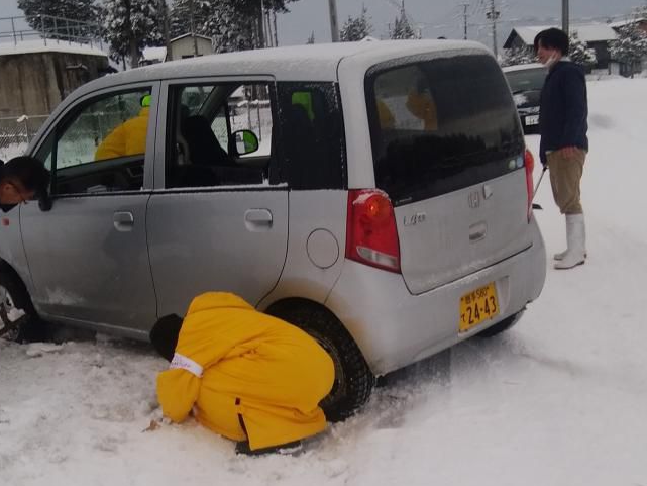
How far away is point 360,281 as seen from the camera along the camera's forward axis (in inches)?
127

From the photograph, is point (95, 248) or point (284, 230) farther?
point (95, 248)

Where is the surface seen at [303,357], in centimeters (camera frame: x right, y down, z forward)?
(-9, 51, 319)

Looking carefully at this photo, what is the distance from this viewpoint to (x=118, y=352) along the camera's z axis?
14.9 ft

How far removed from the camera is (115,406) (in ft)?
12.2

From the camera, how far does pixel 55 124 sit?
448 centimetres

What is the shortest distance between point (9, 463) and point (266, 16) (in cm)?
4971

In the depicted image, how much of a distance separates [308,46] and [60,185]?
1962 millimetres

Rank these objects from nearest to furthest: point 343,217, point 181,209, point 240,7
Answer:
point 343,217 < point 181,209 < point 240,7

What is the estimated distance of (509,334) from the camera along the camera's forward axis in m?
4.52

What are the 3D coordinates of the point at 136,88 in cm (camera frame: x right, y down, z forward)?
(-110, -91, 408)

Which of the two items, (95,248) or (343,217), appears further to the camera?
(95,248)

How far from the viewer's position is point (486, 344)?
441cm

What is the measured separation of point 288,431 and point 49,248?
2206mm

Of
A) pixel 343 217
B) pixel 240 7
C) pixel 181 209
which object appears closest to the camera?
pixel 343 217

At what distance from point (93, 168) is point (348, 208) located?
2.40 m

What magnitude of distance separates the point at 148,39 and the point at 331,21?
27.1m

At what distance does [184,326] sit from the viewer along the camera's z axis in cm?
338

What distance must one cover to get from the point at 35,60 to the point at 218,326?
30.3 m

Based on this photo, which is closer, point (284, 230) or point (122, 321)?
point (284, 230)

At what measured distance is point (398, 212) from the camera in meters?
3.23

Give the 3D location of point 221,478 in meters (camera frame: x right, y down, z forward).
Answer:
(-0.44, 1.02, 3.08)

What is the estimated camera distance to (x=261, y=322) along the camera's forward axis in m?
3.27
